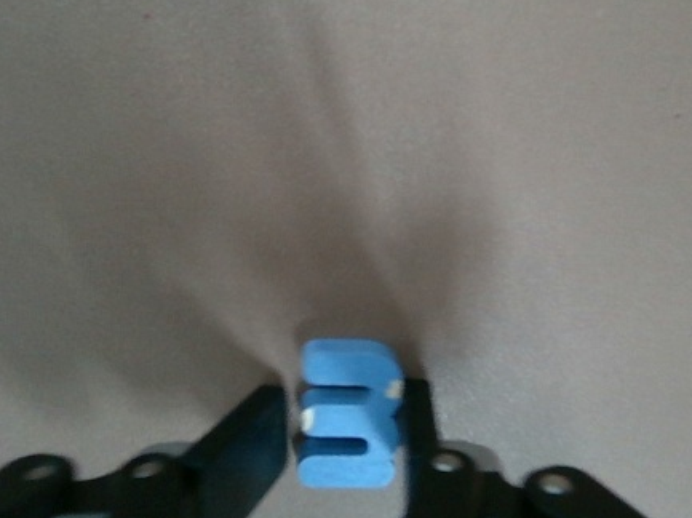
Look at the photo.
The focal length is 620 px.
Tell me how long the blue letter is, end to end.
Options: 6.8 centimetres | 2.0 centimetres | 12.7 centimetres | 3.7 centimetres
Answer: 3.7 centimetres
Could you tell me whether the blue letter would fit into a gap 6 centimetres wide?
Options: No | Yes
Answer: Yes
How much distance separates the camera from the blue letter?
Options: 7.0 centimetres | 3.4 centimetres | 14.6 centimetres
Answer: 14.6 centimetres
